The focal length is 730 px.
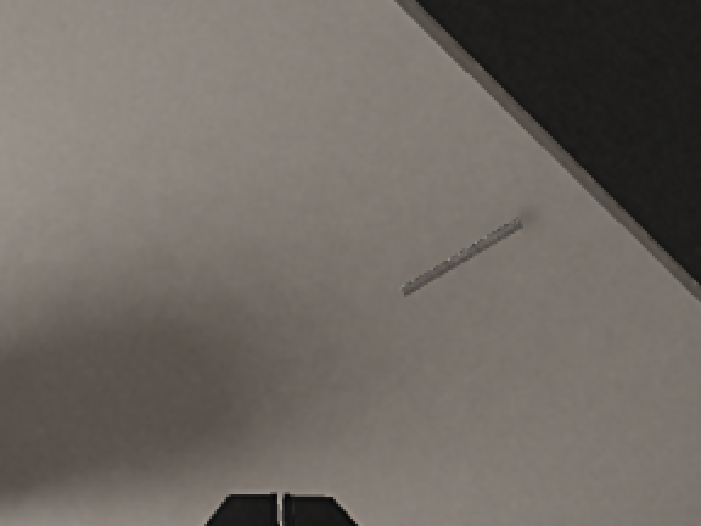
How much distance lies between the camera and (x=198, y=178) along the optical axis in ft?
0.588

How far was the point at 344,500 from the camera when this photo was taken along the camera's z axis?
10.12 inches

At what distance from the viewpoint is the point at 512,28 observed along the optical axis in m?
1.162

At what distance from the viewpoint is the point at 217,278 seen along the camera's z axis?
19.7cm

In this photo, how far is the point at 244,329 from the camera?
0.208 m

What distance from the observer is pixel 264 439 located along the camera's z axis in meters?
0.235
